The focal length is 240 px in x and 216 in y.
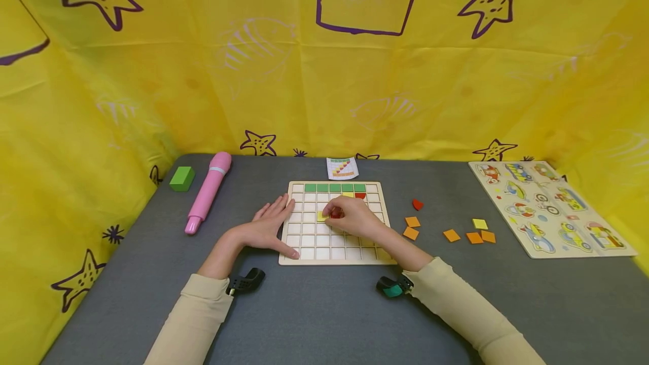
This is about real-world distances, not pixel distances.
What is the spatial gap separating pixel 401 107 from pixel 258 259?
1.493 feet

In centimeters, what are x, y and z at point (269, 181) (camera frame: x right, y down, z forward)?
(-14.3, 0.1, 57.7)

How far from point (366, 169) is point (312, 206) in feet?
0.619

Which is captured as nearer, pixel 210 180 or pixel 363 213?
pixel 363 213

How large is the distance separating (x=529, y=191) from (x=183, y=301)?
759 millimetres

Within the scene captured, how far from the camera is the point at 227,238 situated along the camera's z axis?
0.395 m

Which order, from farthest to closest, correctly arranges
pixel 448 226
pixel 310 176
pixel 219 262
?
pixel 310 176 → pixel 448 226 → pixel 219 262

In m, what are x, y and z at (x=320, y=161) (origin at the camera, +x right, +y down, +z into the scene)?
(-0.020, -0.060, 0.628)

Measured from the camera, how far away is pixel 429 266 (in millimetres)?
356

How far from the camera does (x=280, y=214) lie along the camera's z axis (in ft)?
1.606

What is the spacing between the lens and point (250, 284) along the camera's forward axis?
0.387 m

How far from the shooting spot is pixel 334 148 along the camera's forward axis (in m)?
0.627

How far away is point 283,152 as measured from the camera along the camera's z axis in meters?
0.643

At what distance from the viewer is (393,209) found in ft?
1.751

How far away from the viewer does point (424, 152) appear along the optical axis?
0.638 m

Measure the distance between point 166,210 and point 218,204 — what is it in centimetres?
10.8

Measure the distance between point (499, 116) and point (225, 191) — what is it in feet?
2.218

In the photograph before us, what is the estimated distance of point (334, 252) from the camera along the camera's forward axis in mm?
460

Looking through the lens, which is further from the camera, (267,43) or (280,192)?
(280,192)

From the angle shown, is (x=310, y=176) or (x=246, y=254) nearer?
(x=246, y=254)

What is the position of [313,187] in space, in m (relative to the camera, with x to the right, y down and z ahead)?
(-0.036, 0.015, 0.569)

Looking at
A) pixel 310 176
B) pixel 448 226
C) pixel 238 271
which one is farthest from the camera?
pixel 310 176

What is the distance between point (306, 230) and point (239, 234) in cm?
13.7
